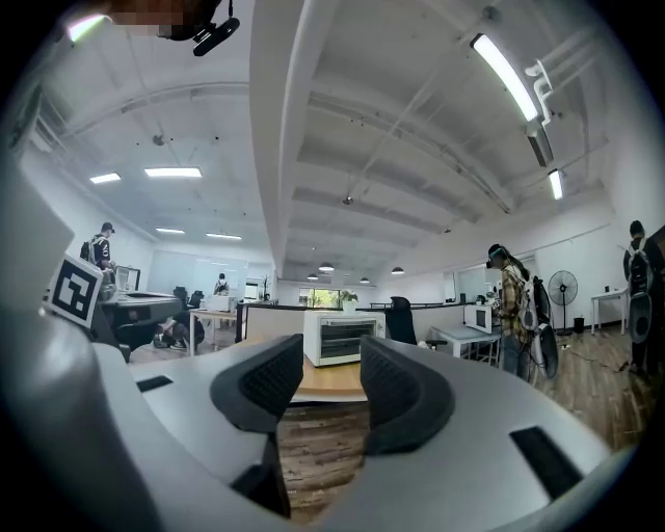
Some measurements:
Operator: What's the distance between the spot at (x=470, y=238) and the spot at (x=310, y=234)? Answer in feet.
Robot: 18ft
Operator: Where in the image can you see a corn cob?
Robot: not in view
